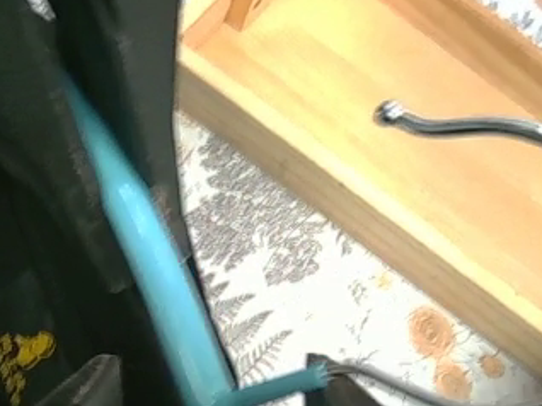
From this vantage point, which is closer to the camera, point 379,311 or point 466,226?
point 379,311

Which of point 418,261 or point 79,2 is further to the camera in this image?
point 418,261

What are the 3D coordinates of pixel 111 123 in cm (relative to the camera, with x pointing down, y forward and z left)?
(-1.7, 14.7, 3.5)

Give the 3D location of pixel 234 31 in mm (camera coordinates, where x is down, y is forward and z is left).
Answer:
(-141, 576, 32)

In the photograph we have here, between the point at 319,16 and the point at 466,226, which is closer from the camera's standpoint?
the point at 466,226

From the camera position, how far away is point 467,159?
590 mm

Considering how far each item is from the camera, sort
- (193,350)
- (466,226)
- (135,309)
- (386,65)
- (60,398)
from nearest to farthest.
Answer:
(60,398)
(193,350)
(135,309)
(466,226)
(386,65)

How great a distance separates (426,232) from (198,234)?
0.536 feet

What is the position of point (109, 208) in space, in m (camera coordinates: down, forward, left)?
(0.001, 0.142, 0.034)

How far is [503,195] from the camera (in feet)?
1.917

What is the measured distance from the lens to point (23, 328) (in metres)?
0.186

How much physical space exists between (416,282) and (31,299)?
38.1cm

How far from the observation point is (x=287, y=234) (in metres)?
0.512

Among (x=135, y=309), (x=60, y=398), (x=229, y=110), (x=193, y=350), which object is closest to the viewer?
(x=60, y=398)

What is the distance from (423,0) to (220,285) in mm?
322

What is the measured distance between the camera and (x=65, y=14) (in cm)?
14.5

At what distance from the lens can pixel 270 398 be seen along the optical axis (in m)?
0.125

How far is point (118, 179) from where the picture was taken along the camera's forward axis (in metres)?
0.143

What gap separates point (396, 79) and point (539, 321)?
0.242m

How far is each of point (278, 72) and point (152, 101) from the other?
442 millimetres

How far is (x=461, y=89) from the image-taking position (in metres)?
0.623

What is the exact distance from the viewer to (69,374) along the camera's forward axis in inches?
7.16

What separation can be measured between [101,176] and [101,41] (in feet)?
0.091
